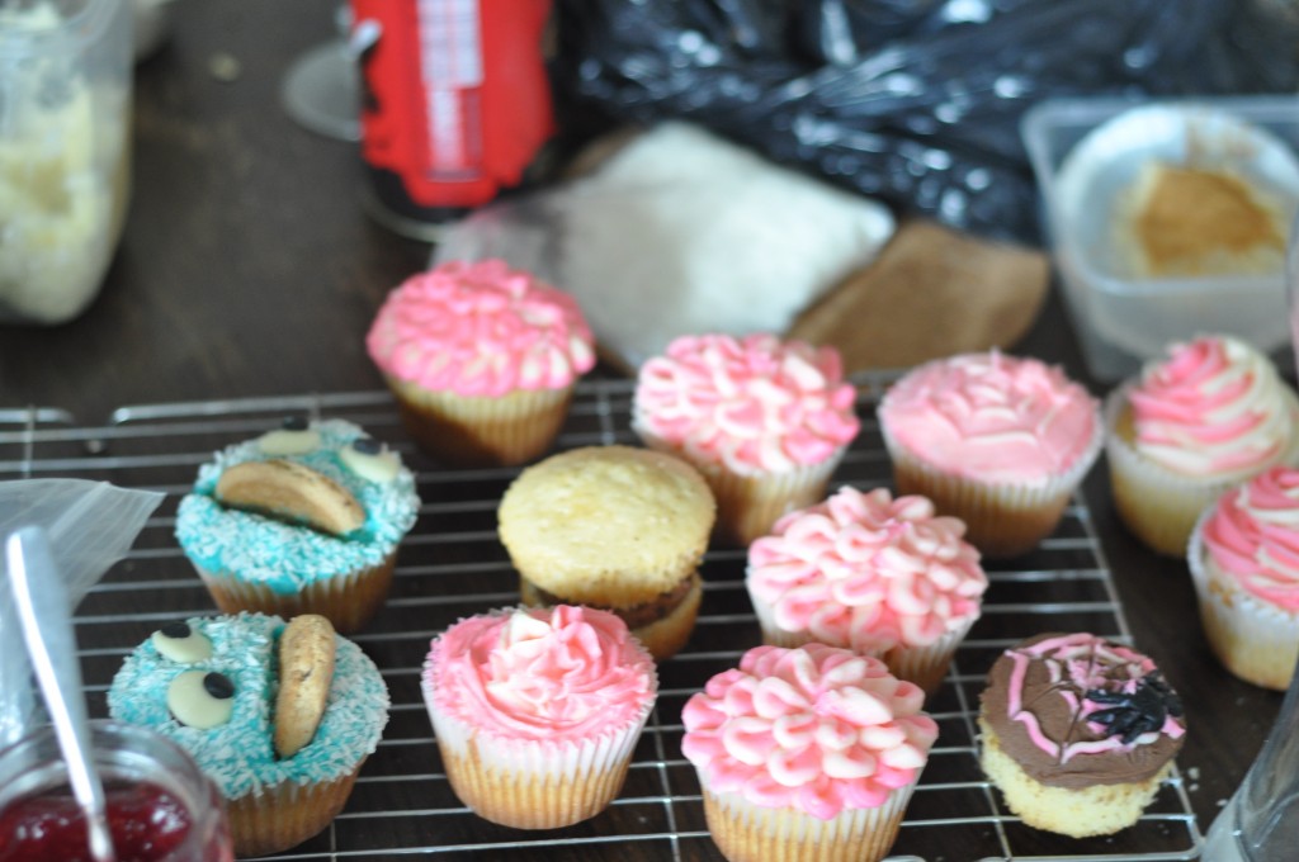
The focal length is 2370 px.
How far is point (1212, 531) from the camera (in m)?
0.706
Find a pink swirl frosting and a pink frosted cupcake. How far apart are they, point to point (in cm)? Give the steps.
Pink swirl frosting: pixel (808, 730), depth ≈ 61.6 cm
Pink frosted cupcake: pixel (869, 581), depth ≈ 66.8 cm
Gap in the image plane ≈ 4.1 cm
Depth gap = 66.8 - 61.6 = 5.2 cm
Distance = √(gap in the image plane² + depth gap²) = √(4.1² + 5.2²) = 6.6 cm
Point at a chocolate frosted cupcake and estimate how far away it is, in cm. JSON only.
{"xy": [1077, 733], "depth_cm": 63.8}
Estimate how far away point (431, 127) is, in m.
0.845
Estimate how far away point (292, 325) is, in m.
0.831
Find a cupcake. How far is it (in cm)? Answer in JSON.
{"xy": [301, 524], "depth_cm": 68.5}
